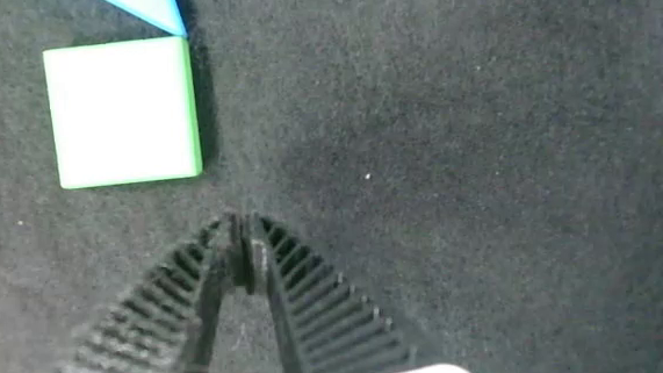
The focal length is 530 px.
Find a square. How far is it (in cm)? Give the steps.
Location: (122, 106)
Edge pixels: (52, 120), (194, 105)
Span in the image = √((194 − 52)² + (120 − 105)²) = 143 px
True span ≈ 3.6 cm
Distance = focal length × true span ÷ span in the image = 530 × 3.6 ÷ 143 = 13.3 cm
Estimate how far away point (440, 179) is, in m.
0.14
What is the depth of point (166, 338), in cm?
9.0
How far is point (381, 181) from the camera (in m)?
0.14
